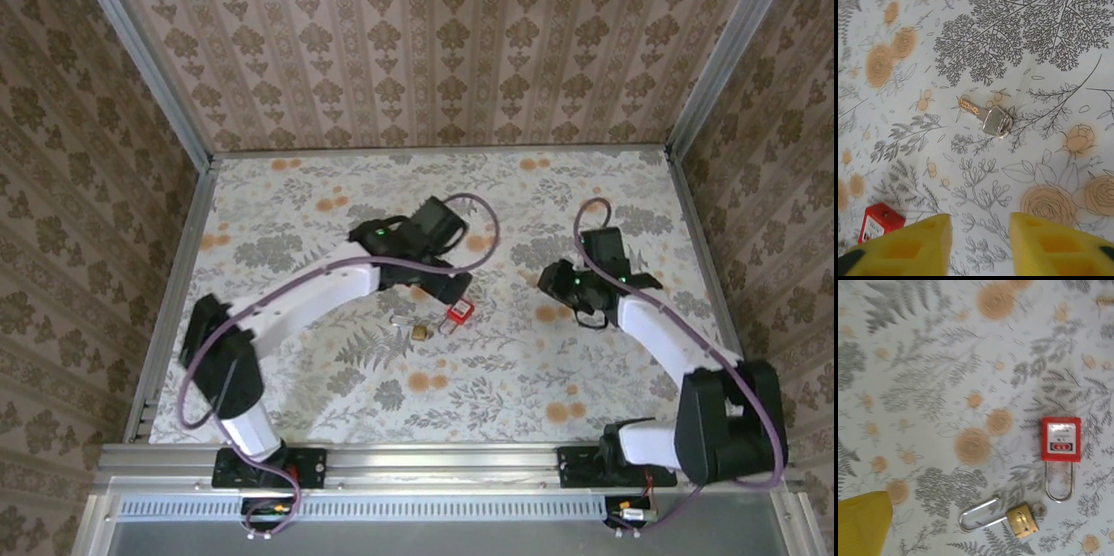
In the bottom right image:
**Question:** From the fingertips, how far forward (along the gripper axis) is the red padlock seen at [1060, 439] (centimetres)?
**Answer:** 12.4 centimetres

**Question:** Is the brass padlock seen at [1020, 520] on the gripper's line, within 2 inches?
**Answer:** No

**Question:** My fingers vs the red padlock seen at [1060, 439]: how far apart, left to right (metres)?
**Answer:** Right: 0.061 metres

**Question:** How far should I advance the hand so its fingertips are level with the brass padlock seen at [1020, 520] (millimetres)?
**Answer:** 93 millimetres

